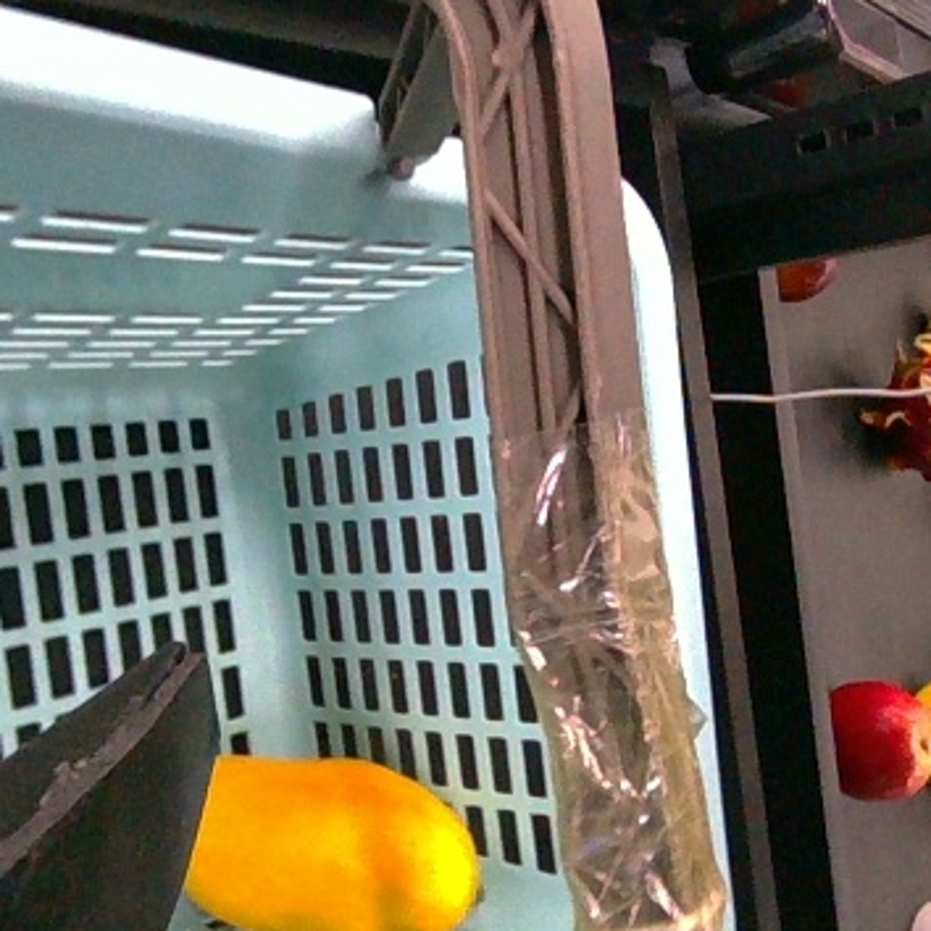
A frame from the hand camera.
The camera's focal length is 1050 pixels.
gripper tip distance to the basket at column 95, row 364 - 316 millimetres.
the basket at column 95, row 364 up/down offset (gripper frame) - Down: 76 millimetres.
